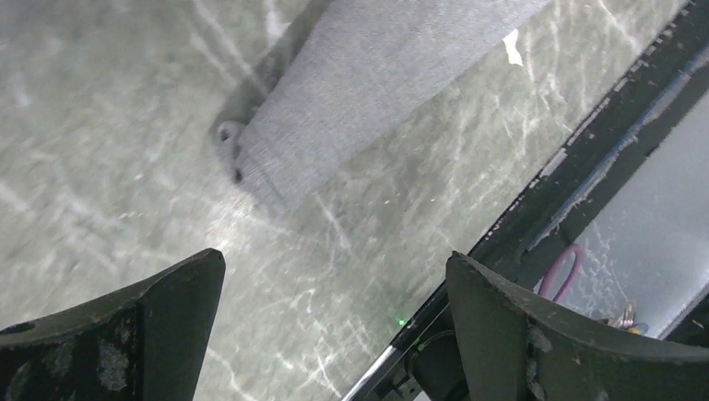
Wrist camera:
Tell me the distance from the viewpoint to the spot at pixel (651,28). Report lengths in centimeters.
36.0 centimeters

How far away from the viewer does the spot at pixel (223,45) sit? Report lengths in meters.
0.221 meters

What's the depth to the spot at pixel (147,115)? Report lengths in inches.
8.6 inches

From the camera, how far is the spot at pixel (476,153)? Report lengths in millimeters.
334 millimeters

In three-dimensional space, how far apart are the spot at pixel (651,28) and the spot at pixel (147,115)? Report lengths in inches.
16.5 inches

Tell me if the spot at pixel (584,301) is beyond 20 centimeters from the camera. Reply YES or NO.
YES

